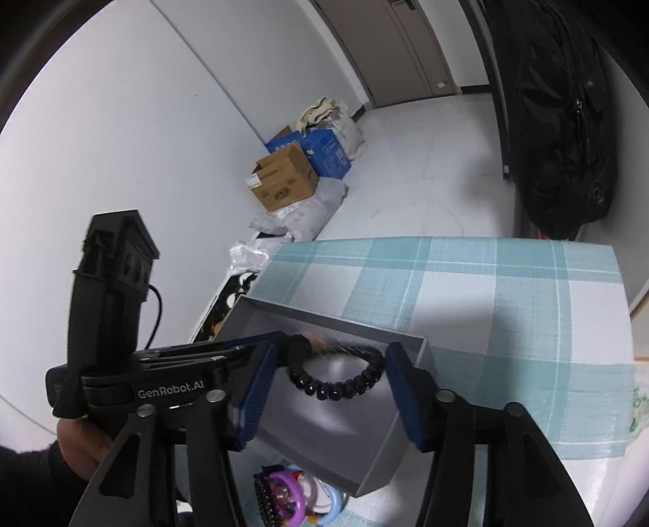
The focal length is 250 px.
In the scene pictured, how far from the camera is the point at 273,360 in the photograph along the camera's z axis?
0.11 metres

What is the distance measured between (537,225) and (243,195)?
3.799 ft

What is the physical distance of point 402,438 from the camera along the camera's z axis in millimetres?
123

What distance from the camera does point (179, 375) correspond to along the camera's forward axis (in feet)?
0.29

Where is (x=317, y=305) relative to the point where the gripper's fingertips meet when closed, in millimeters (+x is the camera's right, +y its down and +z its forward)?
(-15, -10, 137)

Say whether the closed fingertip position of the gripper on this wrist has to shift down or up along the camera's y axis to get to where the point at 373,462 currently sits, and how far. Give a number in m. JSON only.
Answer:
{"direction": "down", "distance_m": 0.051}

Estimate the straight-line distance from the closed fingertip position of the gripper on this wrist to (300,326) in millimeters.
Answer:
95

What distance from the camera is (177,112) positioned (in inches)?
29.29

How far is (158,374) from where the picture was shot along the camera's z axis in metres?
0.08

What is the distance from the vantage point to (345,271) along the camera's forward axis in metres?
0.28

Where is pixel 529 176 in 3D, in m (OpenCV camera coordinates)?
(0.305, -0.161, 0.268)

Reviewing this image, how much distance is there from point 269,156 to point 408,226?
28.85 inches

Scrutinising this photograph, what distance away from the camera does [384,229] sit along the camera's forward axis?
0.92 m

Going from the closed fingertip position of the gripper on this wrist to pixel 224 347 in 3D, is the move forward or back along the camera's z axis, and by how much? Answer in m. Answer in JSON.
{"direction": "forward", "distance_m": 0.041}

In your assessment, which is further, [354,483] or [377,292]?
[377,292]

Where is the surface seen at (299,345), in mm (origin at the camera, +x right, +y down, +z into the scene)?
(-20, 40, 152)

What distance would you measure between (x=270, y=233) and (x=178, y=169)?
530 millimetres

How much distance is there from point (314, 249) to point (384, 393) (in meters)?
0.21

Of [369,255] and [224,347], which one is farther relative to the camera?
[369,255]

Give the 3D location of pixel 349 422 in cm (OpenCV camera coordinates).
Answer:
(1.5, 10.8, 17.0)

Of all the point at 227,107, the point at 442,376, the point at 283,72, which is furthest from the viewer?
the point at 283,72

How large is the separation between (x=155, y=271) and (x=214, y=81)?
954 millimetres

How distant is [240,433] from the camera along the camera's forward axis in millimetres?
61

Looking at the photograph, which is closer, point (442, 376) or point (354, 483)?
point (354, 483)

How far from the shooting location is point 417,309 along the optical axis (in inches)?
8.22

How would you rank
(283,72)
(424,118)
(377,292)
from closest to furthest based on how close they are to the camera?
1. (377,292)
2. (283,72)
3. (424,118)

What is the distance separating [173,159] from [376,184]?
3.069 ft
